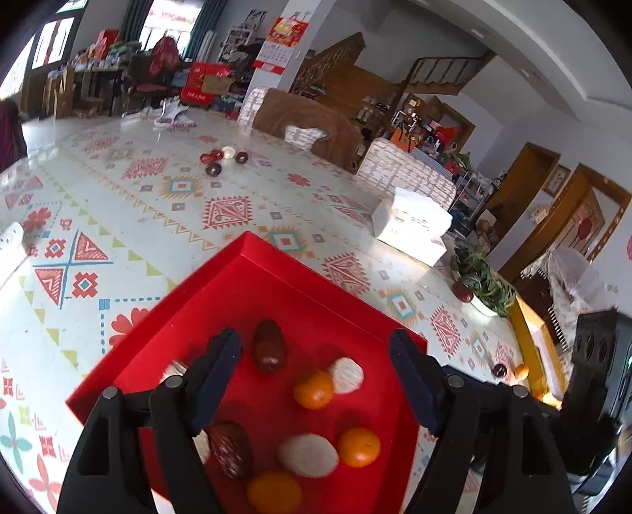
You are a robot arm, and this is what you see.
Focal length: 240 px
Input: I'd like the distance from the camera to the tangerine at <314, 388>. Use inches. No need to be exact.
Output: 6 inches
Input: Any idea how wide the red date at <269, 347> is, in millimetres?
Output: 28 millimetres
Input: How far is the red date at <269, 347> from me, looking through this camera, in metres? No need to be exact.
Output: 0.18 metres
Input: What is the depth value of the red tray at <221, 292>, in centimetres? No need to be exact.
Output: 22 centimetres
